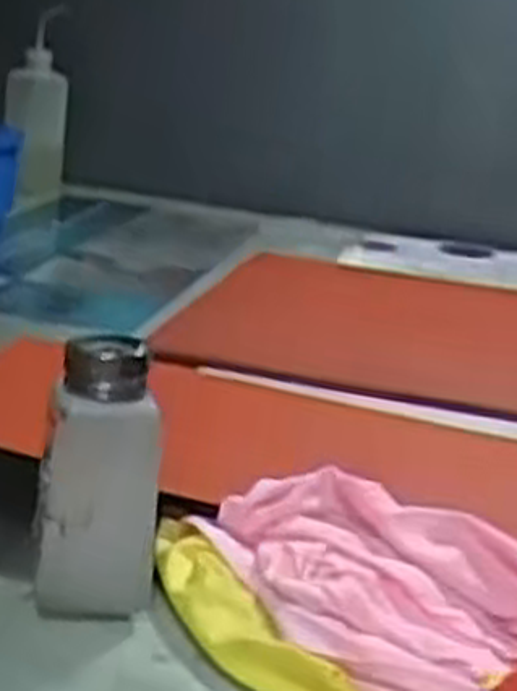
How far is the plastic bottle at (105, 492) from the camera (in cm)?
59.8
